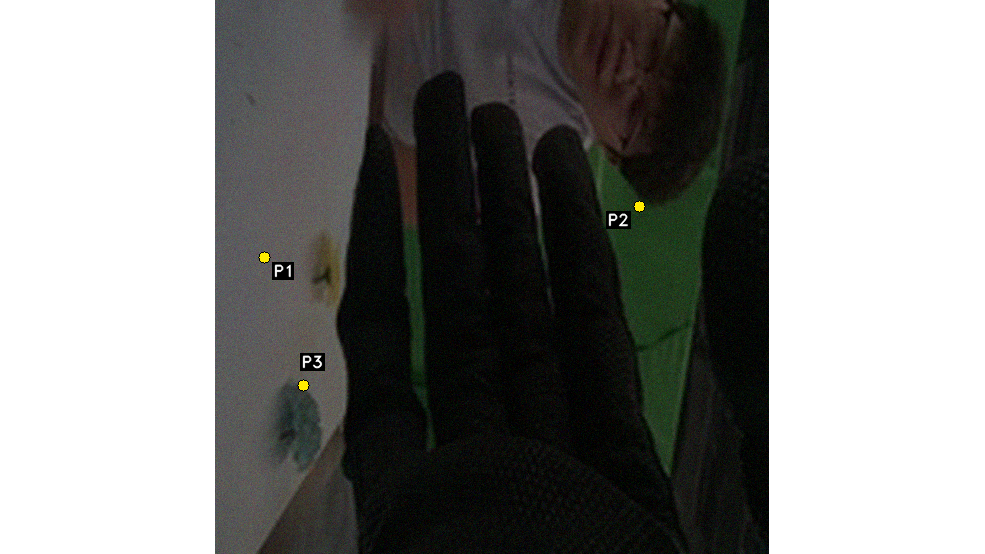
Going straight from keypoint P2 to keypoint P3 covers 126 centimetres.
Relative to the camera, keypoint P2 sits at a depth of 135 centimetres.
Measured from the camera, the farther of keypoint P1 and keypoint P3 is keypoint P3.
